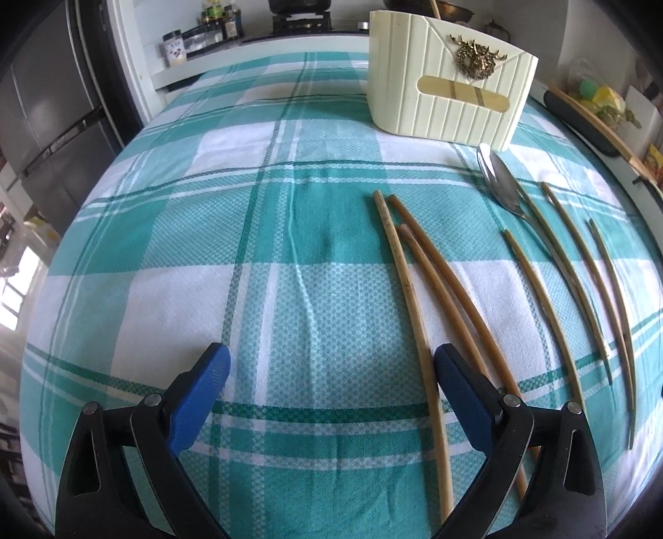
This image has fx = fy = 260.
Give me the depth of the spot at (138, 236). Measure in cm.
~15.9 cm.
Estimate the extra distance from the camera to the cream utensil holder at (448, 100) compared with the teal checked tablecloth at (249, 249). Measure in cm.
~2.8 cm.
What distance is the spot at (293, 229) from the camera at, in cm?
~15.5 cm.
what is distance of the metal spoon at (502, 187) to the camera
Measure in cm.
~16.2 cm.
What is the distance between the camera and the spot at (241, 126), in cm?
~23.8 cm.
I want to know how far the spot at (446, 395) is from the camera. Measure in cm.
~9.3 cm.
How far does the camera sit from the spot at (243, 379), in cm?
~10.8 cm.
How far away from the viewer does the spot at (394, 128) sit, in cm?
~21.2 cm.
